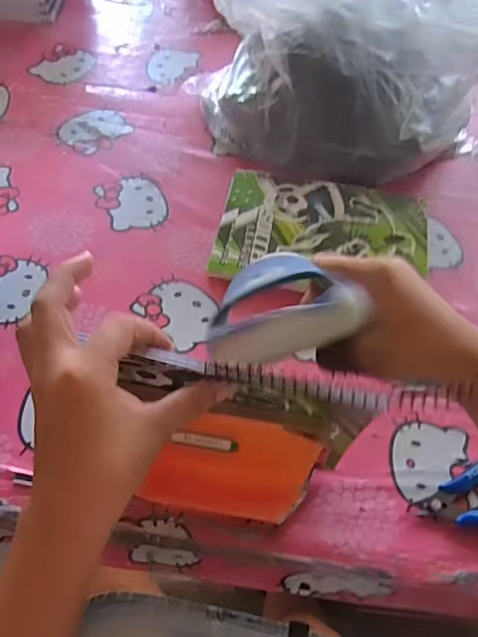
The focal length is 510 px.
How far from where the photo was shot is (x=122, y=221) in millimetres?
569

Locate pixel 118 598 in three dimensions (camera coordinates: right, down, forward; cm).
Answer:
(-13.7, 31.6, 53.2)

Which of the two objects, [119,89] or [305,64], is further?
[119,89]

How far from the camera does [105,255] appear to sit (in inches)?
21.29

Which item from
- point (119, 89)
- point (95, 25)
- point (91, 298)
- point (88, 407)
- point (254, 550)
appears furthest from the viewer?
point (95, 25)

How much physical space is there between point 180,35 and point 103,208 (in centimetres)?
34.6

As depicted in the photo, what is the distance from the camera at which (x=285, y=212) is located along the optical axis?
1.850 feet

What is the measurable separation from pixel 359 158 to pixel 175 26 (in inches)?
15.16

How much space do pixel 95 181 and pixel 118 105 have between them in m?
0.140

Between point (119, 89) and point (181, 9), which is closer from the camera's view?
point (119, 89)

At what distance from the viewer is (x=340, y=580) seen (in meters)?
0.383

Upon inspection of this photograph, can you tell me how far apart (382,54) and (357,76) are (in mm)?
30

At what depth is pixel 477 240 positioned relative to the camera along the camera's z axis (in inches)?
22.97

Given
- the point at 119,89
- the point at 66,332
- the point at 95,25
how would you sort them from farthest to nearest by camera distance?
the point at 95,25
the point at 119,89
the point at 66,332

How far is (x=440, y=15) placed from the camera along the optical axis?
0.544 metres

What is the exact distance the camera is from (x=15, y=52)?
735 mm

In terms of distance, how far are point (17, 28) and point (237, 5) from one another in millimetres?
362

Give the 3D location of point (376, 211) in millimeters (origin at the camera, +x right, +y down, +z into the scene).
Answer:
(145, -108, 573)

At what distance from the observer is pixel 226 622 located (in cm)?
55.7

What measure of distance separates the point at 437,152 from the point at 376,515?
0.420m

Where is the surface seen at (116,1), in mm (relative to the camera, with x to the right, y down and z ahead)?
(-183, -460, 832)

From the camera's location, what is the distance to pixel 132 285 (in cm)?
51.8

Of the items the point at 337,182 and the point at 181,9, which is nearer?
the point at 337,182
